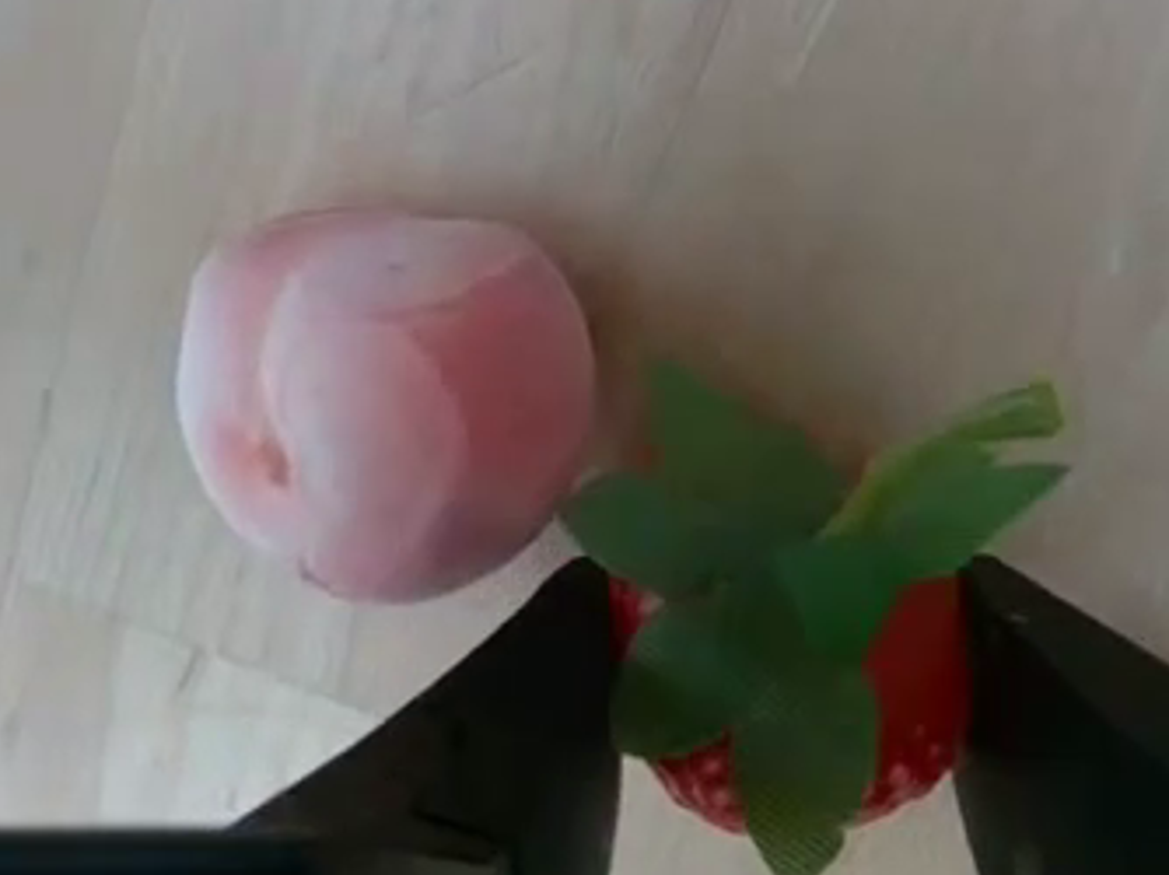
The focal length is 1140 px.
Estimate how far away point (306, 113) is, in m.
0.100
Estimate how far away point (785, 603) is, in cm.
9.2
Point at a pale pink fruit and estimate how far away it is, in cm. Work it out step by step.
Position in the image: (386, 404)
Edges: (175, 389), (594, 424)
Span in pixels = √((594 − 175)² + (424 − 389)²) = 420 px
Real span ≈ 3.3 cm
Depth = focal length × real span / span in pixels = 1140 × 3.3 / 420 = 9.0 cm
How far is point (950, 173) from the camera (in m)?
0.100
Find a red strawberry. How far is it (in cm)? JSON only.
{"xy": [796, 691], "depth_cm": 9.1}
